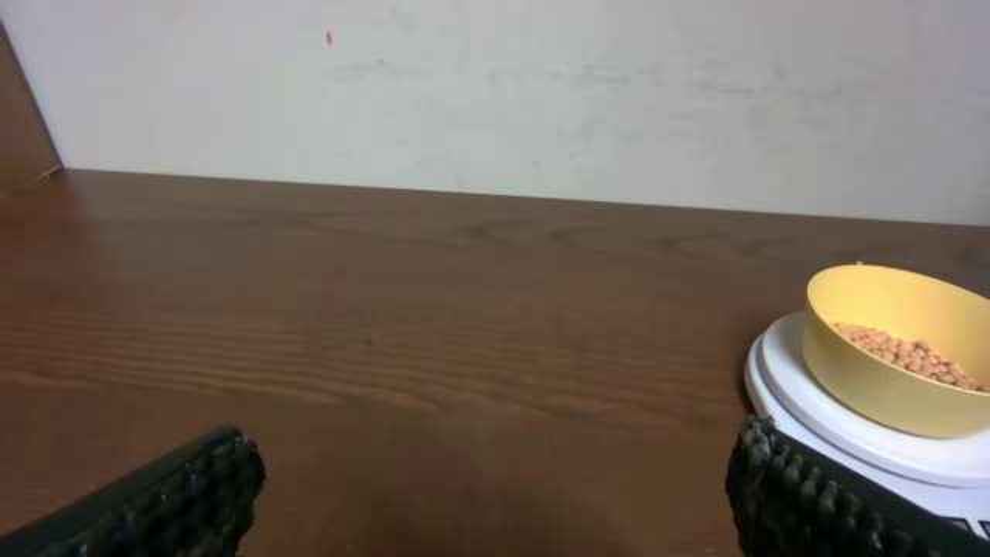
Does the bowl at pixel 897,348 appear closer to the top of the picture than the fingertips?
Yes.
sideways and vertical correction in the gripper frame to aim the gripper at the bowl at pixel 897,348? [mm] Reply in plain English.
The sideways and vertical offset from the gripper's axis to the bowl at pixel 897,348 is 258 mm to the right and 110 mm down.
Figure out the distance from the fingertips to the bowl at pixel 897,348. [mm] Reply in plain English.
Something like 344 mm.
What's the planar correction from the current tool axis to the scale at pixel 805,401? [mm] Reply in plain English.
The gripper should go 179 mm to the right and 120 mm down.
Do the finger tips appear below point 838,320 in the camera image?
Yes.
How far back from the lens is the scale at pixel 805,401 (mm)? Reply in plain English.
About 291 mm from the camera.
